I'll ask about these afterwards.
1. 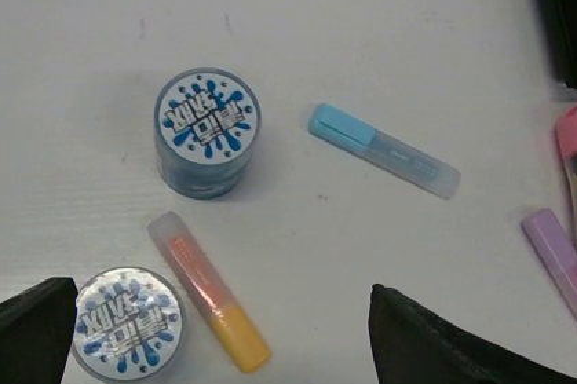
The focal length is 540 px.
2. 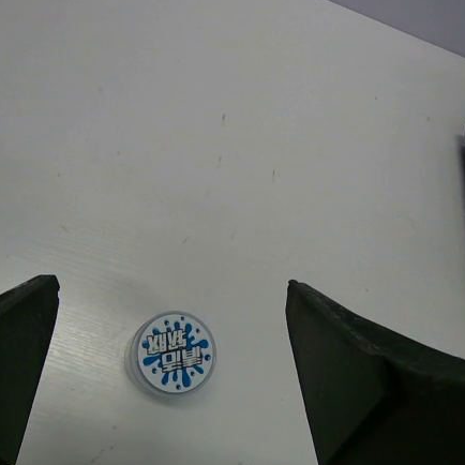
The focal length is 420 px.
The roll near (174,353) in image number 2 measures 0.061m across.
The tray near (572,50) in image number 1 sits 0.409m from the camera.
